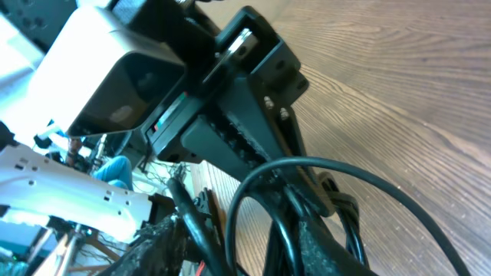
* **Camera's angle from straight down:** 59°
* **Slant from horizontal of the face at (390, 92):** 0°
